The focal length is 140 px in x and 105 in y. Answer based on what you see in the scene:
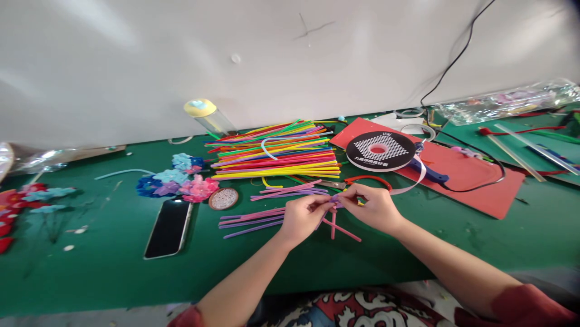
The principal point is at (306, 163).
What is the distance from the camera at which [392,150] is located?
335 millimetres

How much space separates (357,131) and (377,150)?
98 millimetres

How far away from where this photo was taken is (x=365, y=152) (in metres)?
0.350

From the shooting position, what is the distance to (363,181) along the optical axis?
347mm

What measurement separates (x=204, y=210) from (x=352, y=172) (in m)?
0.387

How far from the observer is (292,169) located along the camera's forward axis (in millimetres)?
343

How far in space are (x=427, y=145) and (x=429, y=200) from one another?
0.187 metres

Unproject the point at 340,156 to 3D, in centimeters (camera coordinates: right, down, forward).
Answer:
(9.2, -2.4, 38.6)

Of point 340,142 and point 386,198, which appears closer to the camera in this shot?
point 386,198

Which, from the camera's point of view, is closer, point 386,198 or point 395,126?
point 386,198

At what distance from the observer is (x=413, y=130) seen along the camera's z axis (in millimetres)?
418

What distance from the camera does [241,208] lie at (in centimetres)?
33.9

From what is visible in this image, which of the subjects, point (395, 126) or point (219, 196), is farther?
point (395, 126)

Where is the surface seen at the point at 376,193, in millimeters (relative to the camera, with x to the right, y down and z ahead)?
(100, 57, 203)

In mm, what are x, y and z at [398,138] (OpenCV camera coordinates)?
(227, -83, 350)

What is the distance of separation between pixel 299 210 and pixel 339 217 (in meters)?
0.114

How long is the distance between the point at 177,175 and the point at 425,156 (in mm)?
634

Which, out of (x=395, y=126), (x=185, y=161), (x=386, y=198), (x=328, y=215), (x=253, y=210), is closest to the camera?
(x=386, y=198)

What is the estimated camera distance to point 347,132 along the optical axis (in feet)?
1.381

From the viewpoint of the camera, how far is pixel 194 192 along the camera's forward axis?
0.326 m

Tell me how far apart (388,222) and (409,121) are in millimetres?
402

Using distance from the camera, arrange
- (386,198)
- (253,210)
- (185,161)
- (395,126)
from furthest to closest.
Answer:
(395,126) → (185,161) → (253,210) → (386,198)

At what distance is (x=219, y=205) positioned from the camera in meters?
0.343
